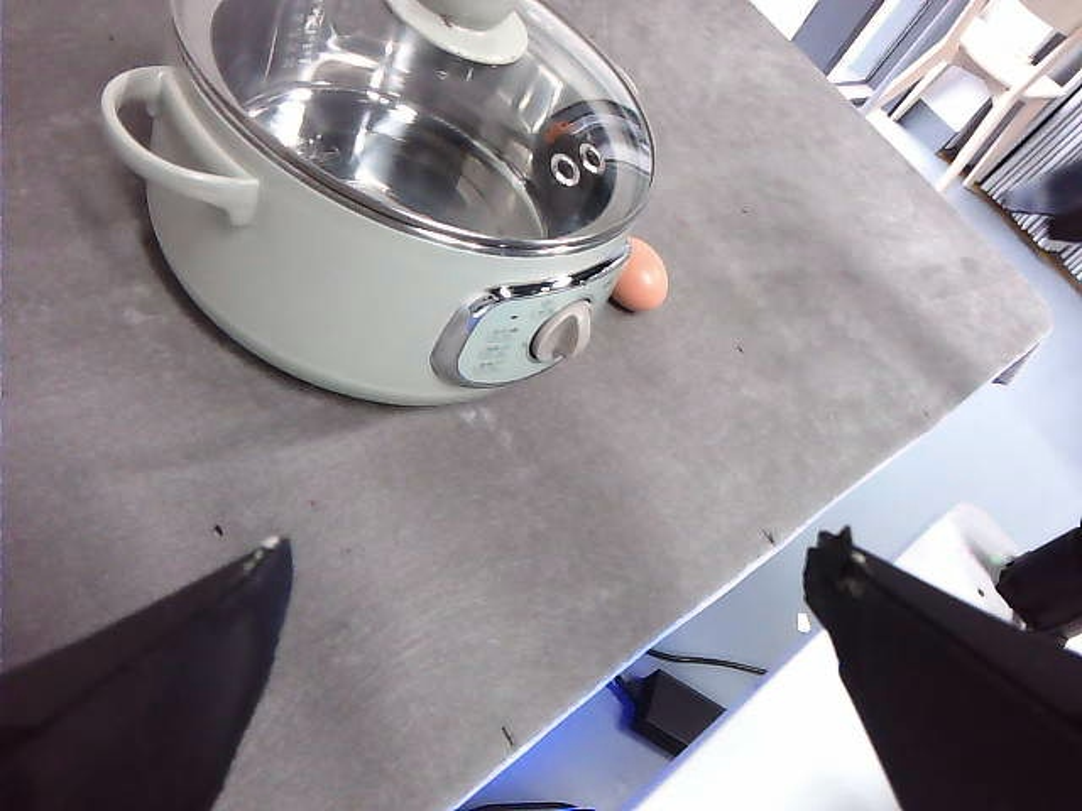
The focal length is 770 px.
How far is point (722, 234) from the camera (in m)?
0.667
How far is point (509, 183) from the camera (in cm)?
49.9
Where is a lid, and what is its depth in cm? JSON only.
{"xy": [482, 130], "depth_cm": 48.7}
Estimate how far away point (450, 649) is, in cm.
35.8
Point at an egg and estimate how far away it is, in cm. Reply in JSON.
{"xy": [639, 288], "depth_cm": 53.7}
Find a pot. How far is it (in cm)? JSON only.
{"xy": [332, 244], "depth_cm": 31.7}
